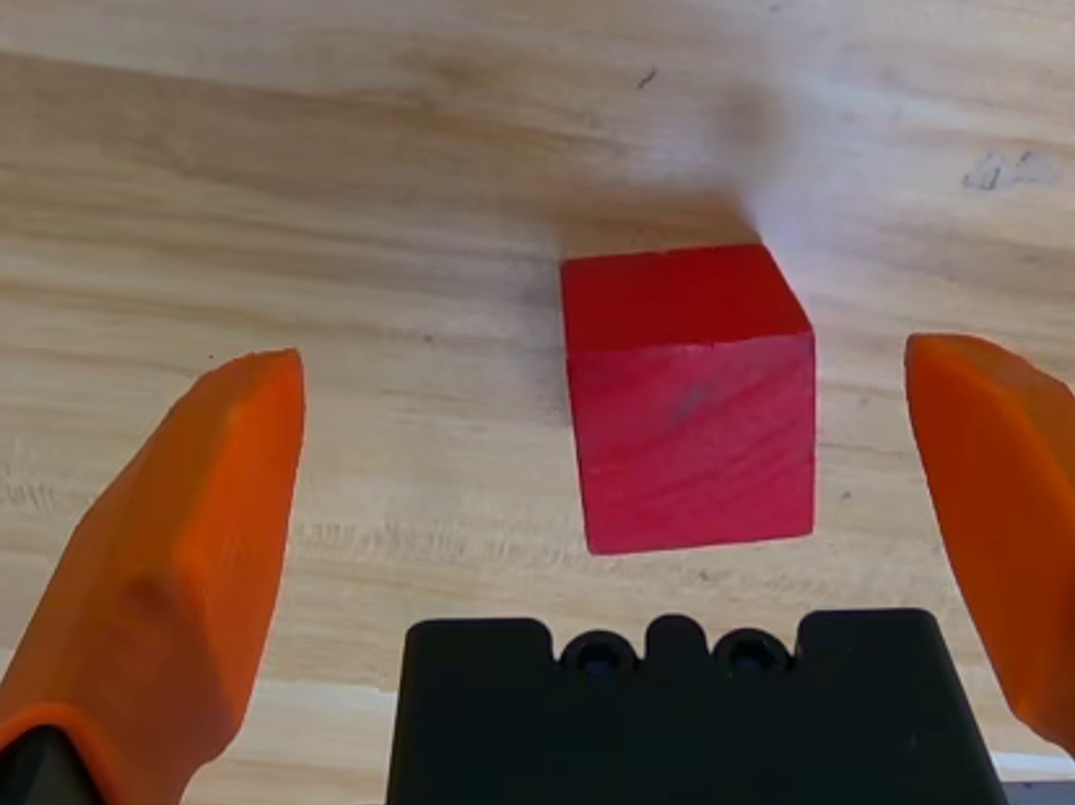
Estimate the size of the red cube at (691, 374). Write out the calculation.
Actual span: about 5.5 cm
Opposite edges: (681, 250), (706, 545)
Span in the image = sqrt((706 - 681)^2 + (545 - 250)^2) = 296 px
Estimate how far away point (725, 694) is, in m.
0.07
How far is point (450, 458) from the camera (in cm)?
21.7
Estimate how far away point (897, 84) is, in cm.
18.5
